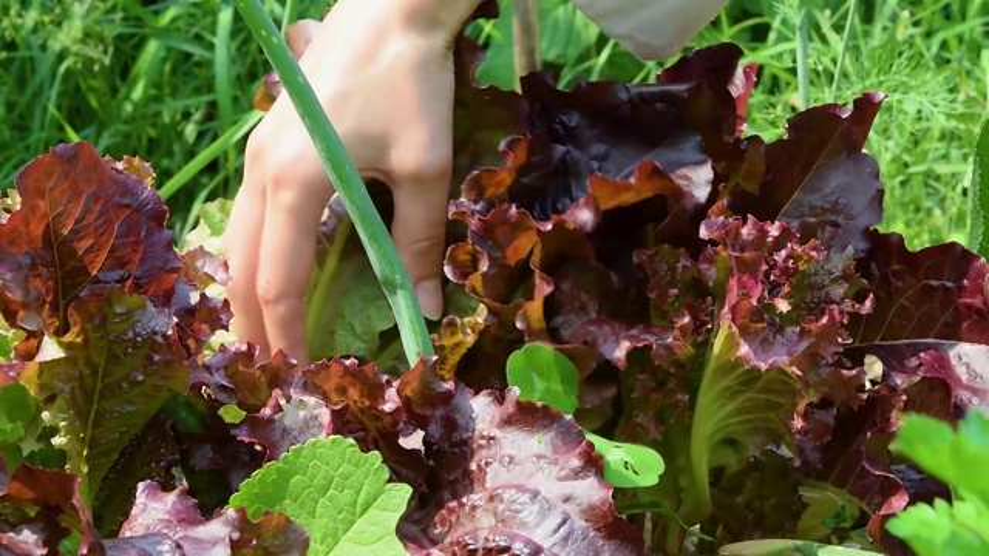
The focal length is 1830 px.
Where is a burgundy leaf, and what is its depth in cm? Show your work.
Position in the image: (822, 176)
Edge pixels: (791, 226), (872, 93)
Size in pixels = √((872 - 791)² + (226 - 93)²) = 156 px
Real size ≈ 7.3 cm
Distance from the camera = focal length · real size / size in pixels = 1830 · 7.3 / 156 = 85.6 cm
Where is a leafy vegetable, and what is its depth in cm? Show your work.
Position in the image: (107, 379)
Edge pixels: (71, 470), (141, 297)
Size in pixels = √((141 - 71)² + (470 - 297)²) = 187 px
Real size ≈ 7.6 cm
Distance from the camera = focal length · real size / size in pixels = 1830 · 7.6 / 187 = 74.4 cm
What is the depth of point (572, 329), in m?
0.829
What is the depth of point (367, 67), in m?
0.850
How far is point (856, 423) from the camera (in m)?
0.823
